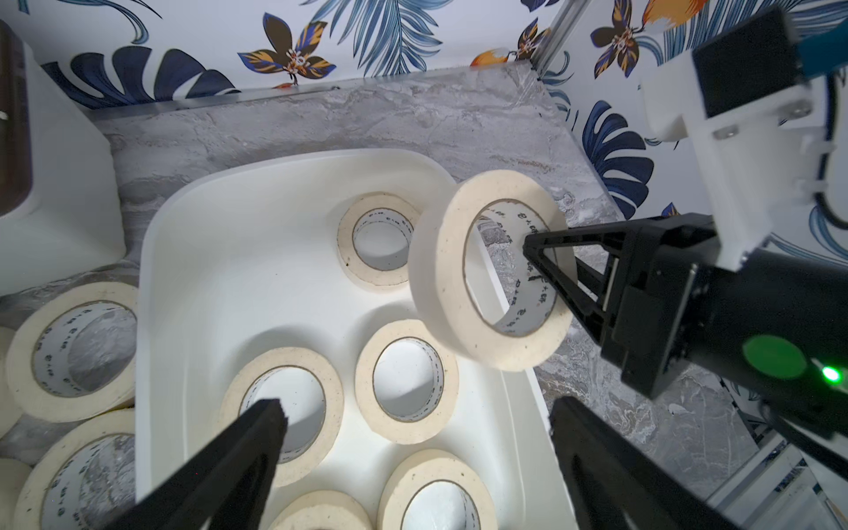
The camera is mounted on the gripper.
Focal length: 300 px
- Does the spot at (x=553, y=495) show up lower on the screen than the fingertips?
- Yes.
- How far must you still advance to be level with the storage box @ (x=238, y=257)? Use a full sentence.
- The forward offset of the storage box @ (x=238, y=257) from the gripper's fingertips along the approach axis is 10.1 inches.
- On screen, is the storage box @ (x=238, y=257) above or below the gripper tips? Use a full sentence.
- The storage box @ (x=238, y=257) appears above the gripper tips in the picture.
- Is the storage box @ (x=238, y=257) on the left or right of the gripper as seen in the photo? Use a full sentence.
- The lateral correction needed for the storage box @ (x=238, y=257) is to the left.
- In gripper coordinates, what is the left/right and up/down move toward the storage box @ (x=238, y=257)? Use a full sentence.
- The alignment correction needed for the storage box @ (x=238, y=257) in the gripper's frame is 8.6 inches left and 3.3 inches down.
